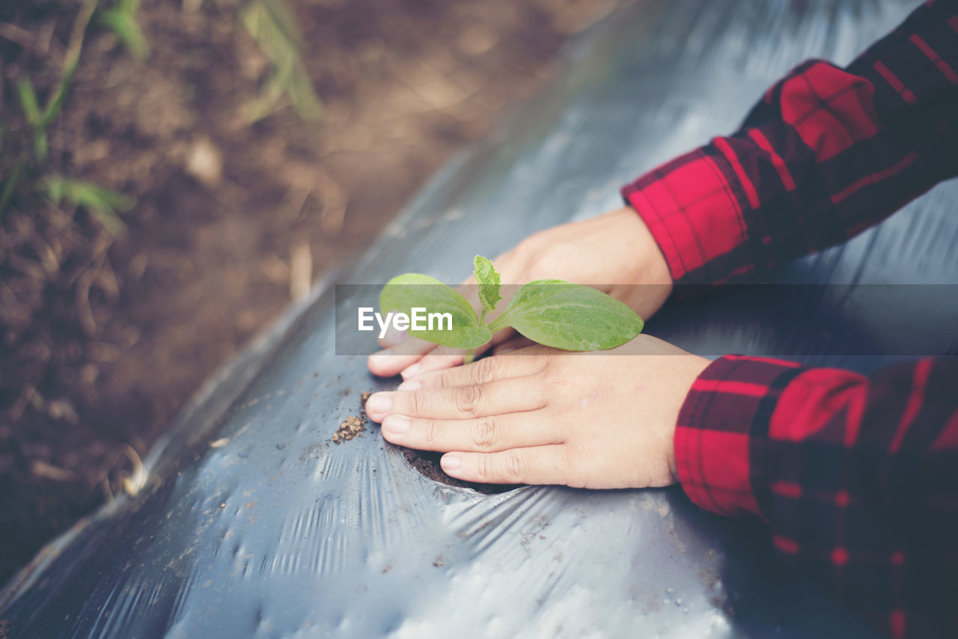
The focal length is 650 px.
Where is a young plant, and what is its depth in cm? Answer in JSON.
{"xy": [523, 313], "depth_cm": 38.8}
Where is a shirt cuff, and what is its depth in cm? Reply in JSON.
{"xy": [730, 432], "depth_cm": 33.9}
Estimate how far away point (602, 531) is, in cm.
37.1
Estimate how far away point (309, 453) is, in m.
0.421
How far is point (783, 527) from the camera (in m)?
0.314
